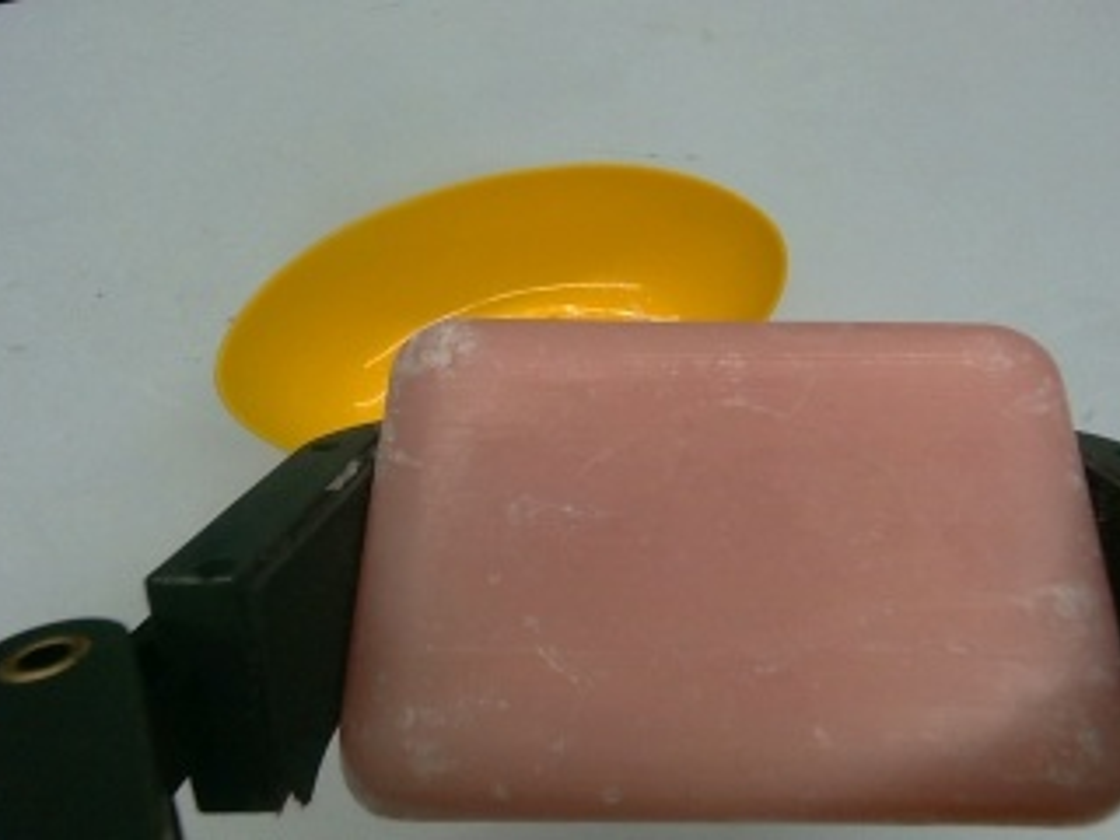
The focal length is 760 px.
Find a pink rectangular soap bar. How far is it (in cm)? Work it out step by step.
Pixel: (736, 603)
Opposite edges: (366, 569), (1101, 575)
Span in the image = √((1101 − 366)² + (575 − 569)²) = 735 px
Actual span ≈ 7.3 cm
Distance = focal length × actual span / span in the image = 760 × 7.3 / 735 = 7.5 cm
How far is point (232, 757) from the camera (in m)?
0.065
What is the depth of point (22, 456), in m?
0.206
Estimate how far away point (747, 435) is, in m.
0.078
